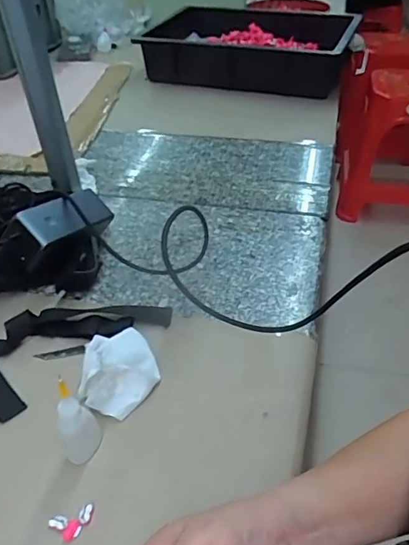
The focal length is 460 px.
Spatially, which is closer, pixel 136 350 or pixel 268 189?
pixel 136 350

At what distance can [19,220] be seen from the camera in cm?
50.9

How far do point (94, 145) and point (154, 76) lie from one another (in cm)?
34.5

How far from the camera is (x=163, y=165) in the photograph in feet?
2.67

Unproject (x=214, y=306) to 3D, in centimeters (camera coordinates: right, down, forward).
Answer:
(1.2, 4.0, 52.3)

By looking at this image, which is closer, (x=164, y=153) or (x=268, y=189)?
(x=268, y=189)

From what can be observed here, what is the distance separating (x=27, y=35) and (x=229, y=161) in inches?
13.96

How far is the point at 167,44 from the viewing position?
3.484 feet

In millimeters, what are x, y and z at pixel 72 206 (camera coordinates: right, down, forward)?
(-153, -75, 556)

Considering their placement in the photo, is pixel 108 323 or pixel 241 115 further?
pixel 241 115

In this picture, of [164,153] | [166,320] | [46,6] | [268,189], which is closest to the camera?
[166,320]

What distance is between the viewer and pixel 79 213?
0.55 metres

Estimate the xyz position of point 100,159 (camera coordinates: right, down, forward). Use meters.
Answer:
(-0.183, -0.196, 0.847)

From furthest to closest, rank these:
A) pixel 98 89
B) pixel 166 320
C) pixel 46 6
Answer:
pixel 46 6 > pixel 98 89 > pixel 166 320

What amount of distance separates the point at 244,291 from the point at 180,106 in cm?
71.0

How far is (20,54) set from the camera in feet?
1.95

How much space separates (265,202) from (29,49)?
1.170 ft

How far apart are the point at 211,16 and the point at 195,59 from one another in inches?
11.92

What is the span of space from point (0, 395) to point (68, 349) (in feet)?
0.25

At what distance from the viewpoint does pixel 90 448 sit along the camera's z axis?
0.37m

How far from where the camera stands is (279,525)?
0.924 ft

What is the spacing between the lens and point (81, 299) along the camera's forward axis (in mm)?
543

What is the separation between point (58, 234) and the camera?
0.53 metres
